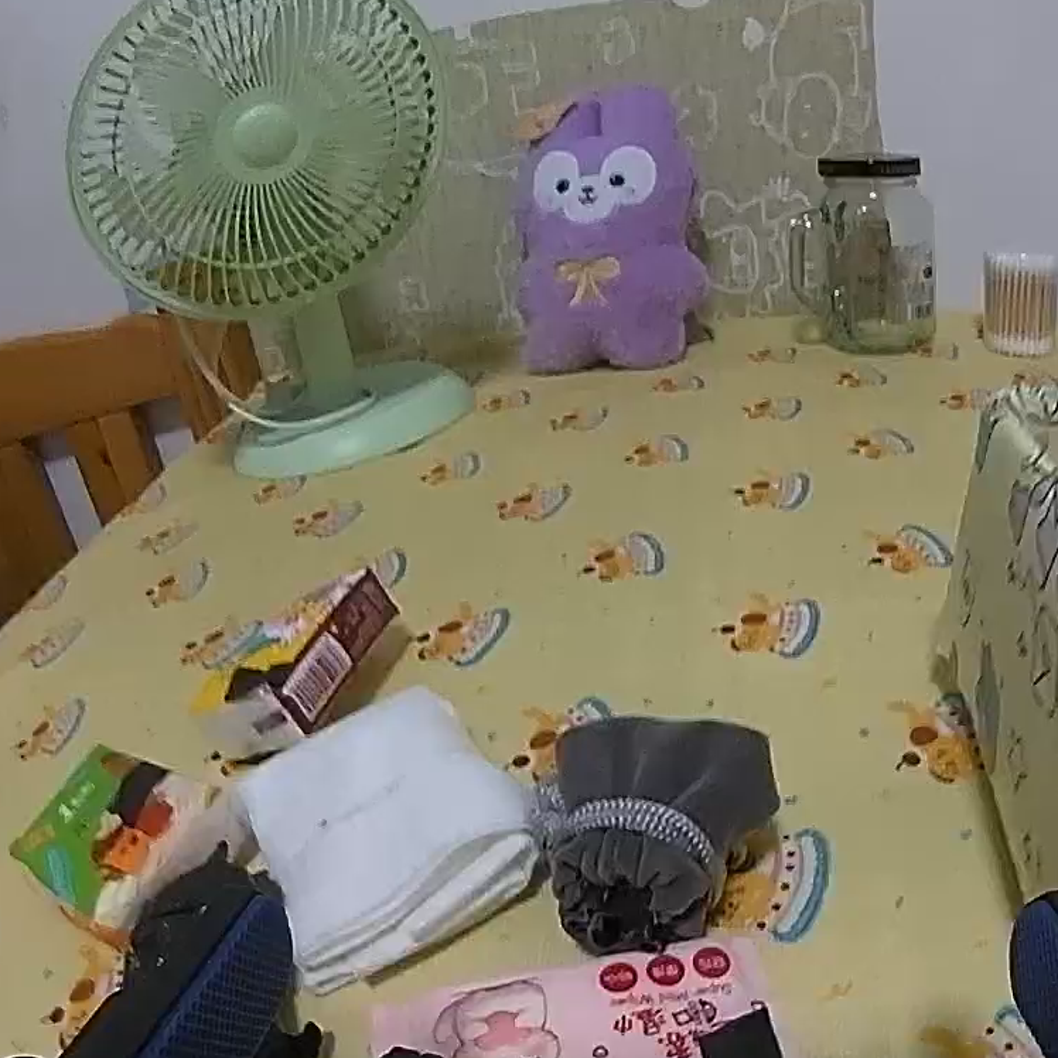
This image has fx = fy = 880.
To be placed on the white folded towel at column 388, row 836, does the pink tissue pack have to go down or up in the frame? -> up
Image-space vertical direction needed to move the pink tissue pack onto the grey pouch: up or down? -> up
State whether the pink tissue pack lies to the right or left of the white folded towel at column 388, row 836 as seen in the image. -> right
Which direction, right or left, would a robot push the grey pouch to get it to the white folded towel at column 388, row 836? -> left
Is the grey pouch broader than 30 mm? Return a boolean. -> true
